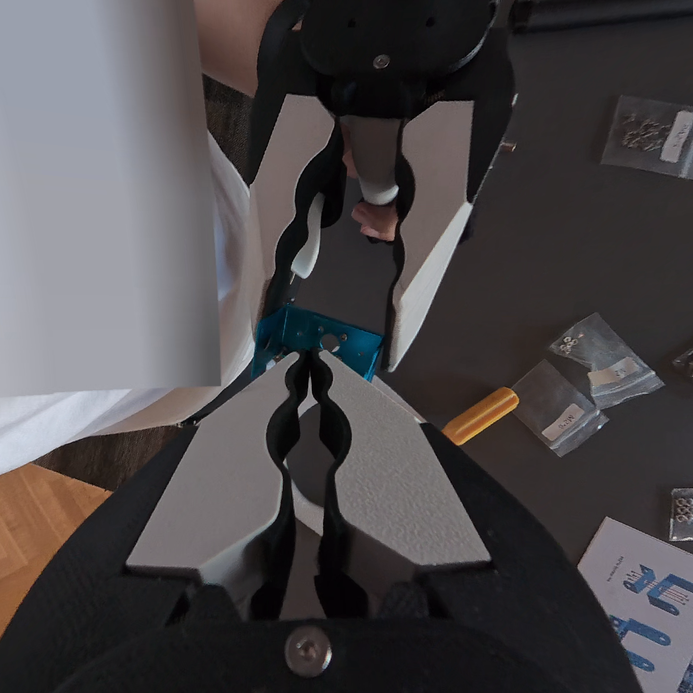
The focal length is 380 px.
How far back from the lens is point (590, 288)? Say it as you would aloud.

Twenty-eight centimetres

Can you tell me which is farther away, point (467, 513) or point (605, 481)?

Point (605, 481)

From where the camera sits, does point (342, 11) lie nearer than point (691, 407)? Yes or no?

Yes

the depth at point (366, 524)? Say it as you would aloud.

Seven centimetres

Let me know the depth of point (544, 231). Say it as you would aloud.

Twenty-eight centimetres

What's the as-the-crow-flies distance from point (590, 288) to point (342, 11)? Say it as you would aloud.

Twenty-three centimetres

